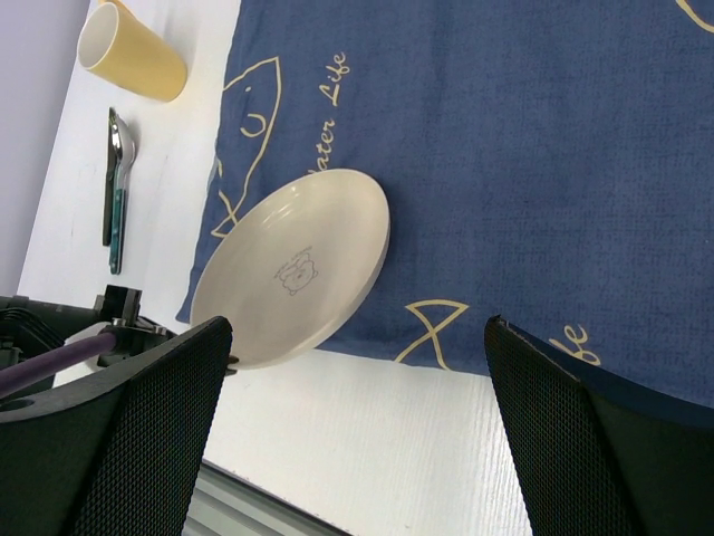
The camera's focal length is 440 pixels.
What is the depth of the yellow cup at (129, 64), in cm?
52.1
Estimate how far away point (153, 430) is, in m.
0.09
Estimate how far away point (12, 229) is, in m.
0.71
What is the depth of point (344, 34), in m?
0.44
